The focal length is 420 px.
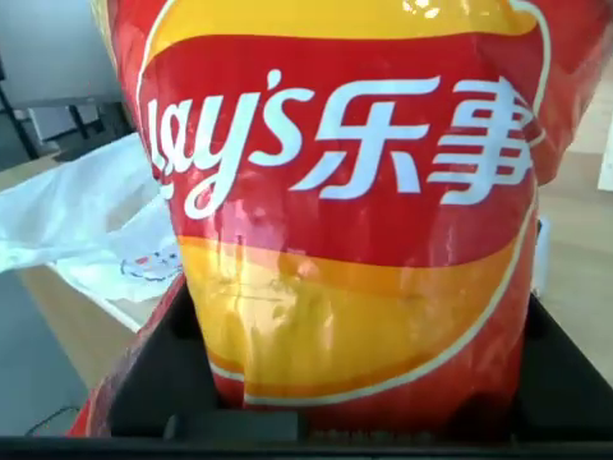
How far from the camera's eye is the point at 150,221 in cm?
31.0

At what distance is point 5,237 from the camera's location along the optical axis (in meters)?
0.39

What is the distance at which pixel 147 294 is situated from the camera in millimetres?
319

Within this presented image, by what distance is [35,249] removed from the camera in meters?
0.40

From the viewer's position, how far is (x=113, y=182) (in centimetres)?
49.3

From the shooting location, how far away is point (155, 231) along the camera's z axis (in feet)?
1.02

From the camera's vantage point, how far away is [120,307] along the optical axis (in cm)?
32.0

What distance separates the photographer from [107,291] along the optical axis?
31.6cm
